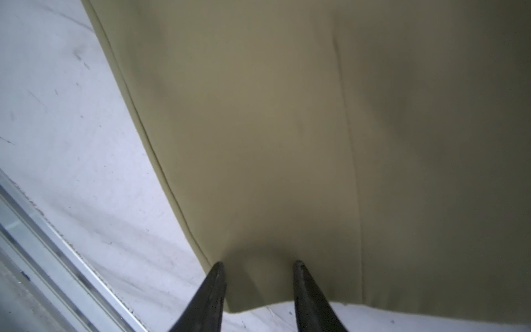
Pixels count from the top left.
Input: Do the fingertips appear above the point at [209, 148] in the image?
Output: No.
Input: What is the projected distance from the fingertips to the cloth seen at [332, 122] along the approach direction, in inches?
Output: About 1 in, forward only.
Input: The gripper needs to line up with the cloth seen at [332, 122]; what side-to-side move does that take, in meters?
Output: About 0.03 m to the right, I think.
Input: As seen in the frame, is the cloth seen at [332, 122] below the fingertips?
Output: No.
